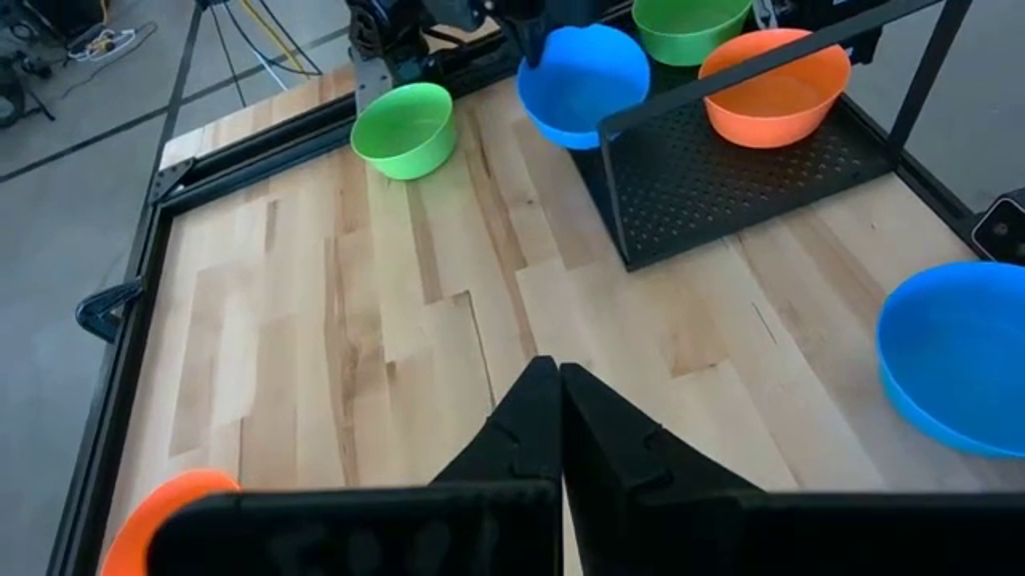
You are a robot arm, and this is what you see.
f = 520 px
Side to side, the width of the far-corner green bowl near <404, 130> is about 11.4 centimetres.
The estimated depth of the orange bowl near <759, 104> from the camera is 47.7 centimetres.
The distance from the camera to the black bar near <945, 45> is 32.6 centimetres.
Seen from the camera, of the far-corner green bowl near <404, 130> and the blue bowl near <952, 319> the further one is the far-corner green bowl.
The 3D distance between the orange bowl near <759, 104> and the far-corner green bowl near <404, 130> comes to 38.4 centimetres.
